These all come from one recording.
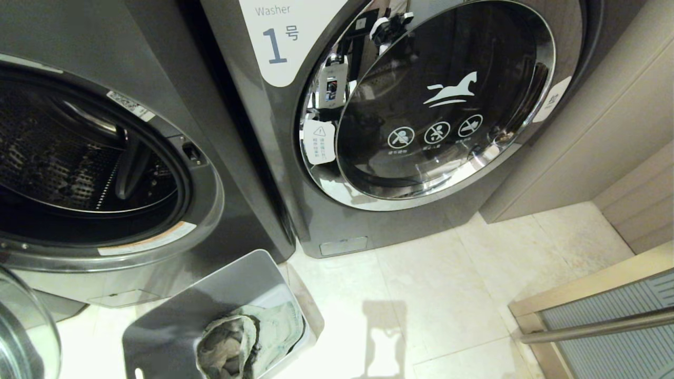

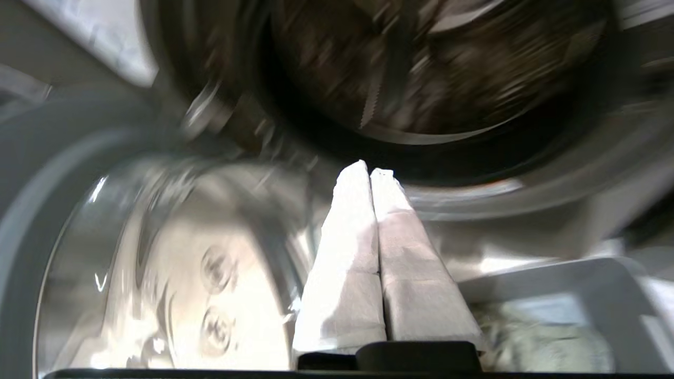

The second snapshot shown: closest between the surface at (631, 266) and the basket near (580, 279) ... The surface at (631, 266).
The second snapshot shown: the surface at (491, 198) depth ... 0.570 meters.
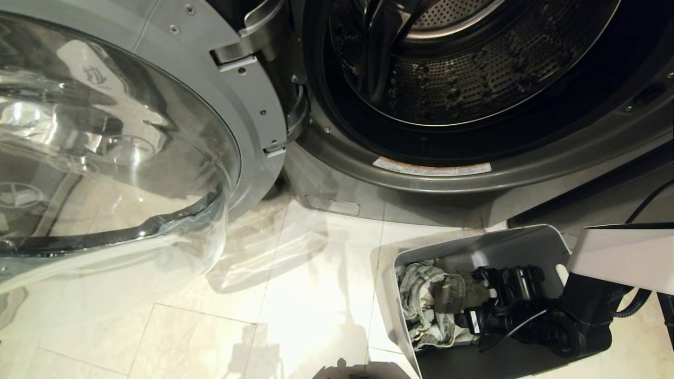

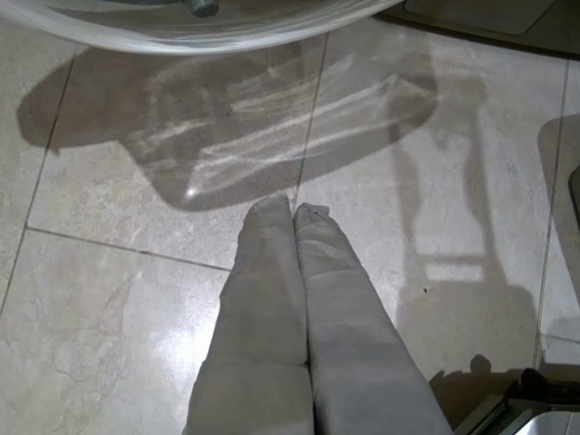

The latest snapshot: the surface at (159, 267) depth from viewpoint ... 0.652 meters.
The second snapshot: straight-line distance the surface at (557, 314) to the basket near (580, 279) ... 0.145 meters.
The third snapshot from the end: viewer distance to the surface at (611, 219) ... 0.615 meters.
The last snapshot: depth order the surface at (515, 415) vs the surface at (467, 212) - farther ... The surface at (467, 212).
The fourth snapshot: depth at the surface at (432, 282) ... 0.684 meters.
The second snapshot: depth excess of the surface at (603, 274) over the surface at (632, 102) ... 0.210 meters.
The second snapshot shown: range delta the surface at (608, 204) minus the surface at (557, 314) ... -0.170 meters.
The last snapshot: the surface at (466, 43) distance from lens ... 0.763 meters.
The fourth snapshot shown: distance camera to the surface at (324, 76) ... 0.731 meters.
